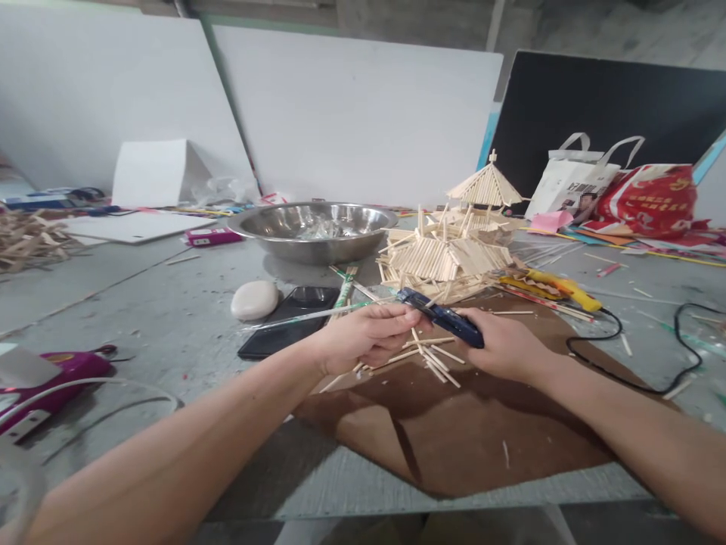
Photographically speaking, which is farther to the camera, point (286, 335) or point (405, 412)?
point (286, 335)

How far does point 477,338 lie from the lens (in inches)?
8.55

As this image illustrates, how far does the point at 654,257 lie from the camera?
0.505 meters

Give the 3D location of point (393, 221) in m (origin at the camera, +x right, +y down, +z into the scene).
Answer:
(0.066, -0.146, 0.516)

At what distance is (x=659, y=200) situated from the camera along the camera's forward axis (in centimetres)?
52.9

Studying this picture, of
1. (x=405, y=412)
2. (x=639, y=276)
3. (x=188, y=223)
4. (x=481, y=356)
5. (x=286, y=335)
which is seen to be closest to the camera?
(x=481, y=356)

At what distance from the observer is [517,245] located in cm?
60.4

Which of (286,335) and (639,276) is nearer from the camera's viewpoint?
(286,335)

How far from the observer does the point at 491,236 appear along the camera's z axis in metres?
0.494

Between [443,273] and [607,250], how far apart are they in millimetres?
628

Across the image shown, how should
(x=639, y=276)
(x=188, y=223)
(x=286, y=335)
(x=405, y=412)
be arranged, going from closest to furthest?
(x=405, y=412) → (x=286, y=335) → (x=639, y=276) → (x=188, y=223)

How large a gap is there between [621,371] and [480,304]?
207 millimetres

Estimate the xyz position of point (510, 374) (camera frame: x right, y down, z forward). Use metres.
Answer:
(0.132, 0.123, 0.195)

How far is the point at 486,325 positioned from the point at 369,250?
0.343 metres

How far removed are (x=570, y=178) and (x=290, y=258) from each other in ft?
2.921

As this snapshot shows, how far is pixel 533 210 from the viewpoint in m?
0.774

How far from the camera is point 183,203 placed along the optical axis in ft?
2.962

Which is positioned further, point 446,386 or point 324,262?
point 324,262

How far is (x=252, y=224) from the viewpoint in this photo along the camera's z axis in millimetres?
530

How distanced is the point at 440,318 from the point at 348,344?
0.085 metres

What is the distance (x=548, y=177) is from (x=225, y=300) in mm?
1018

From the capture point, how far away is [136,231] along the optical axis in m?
0.705

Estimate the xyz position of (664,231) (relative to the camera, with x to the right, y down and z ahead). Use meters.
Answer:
(0.917, -0.170, 0.552)
